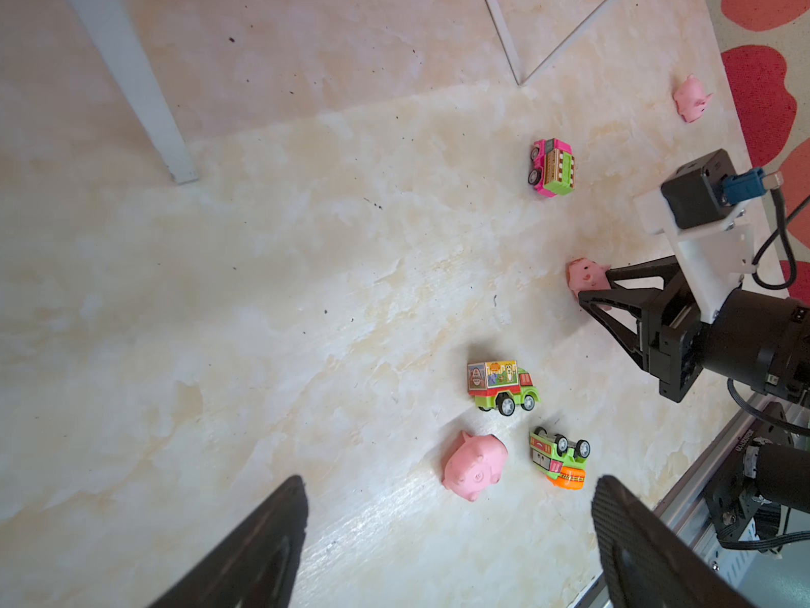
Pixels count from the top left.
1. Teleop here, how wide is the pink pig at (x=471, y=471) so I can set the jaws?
About 3.6 cm.
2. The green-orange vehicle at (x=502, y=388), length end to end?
About 5.1 cm.
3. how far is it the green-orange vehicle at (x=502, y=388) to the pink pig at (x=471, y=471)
About 5.7 cm.
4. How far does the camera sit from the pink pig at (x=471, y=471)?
About 23.4 cm.
